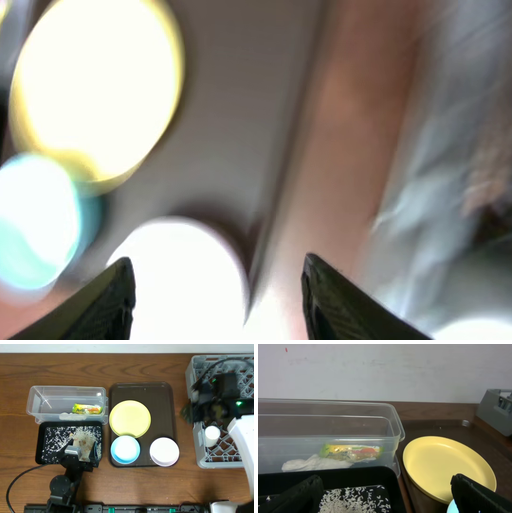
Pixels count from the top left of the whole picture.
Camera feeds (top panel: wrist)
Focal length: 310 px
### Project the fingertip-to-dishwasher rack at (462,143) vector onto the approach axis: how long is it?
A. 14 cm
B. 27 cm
A.

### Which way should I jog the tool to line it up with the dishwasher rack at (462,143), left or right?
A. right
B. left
A.

